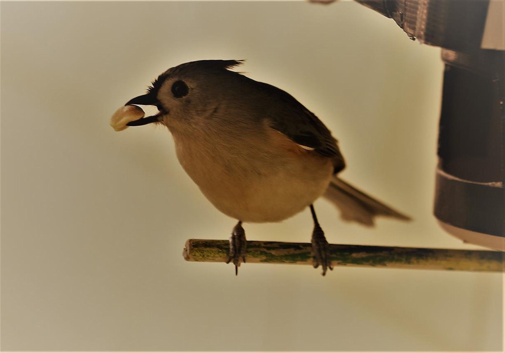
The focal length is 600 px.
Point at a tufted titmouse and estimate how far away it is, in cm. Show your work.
Position in the image: (250, 149)
Edges: (153, 82), (408, 218)
Apparent span = √((408 − 153)² + (218 − 82)²) = 289 px
Real span ≈ 10.8 cm
Distance = focal length × real span ÷ apparent span = 600 × 10.8 ÷ 289 = 22.4 cm
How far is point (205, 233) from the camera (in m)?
0.248
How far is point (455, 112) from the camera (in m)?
0.252
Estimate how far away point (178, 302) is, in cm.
26.2
